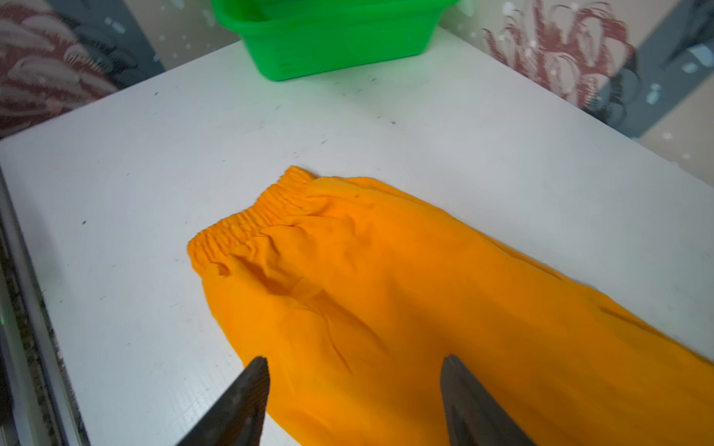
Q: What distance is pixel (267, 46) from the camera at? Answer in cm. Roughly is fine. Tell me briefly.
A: Somewhere near 35 cm.
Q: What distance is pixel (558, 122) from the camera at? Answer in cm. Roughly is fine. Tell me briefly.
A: Somewhere near 40 cm.
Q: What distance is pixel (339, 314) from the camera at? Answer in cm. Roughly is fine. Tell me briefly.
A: Somewhere near 24 cm.
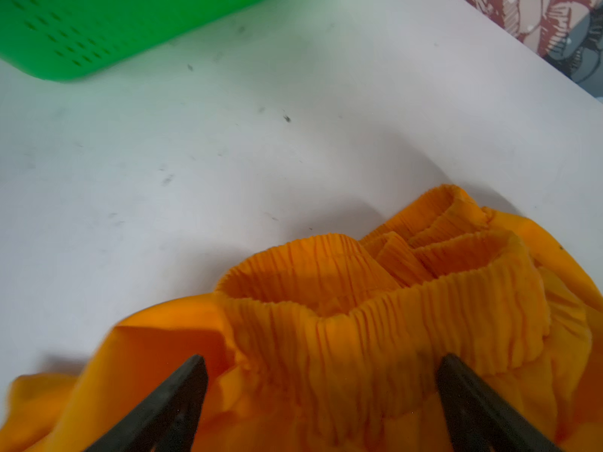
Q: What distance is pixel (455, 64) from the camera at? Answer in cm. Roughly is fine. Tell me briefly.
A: Somewhere near 26 cm.
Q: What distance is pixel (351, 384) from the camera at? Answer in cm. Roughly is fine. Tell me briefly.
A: Somewhere near 9 cm.
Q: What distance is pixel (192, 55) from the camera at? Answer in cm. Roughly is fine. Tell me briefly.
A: Somewhere near 24 cm.
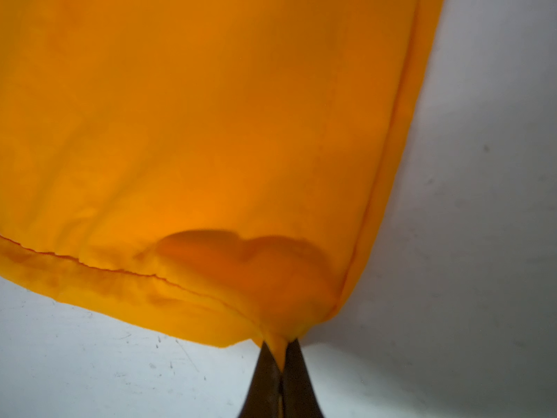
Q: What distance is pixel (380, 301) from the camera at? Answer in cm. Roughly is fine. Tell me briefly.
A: Somewhere near 9 cm.
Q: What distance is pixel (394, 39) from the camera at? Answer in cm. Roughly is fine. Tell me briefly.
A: Somewhere near 7 cm.
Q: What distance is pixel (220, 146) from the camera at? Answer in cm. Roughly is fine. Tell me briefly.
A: Somewhere near 10 cm.
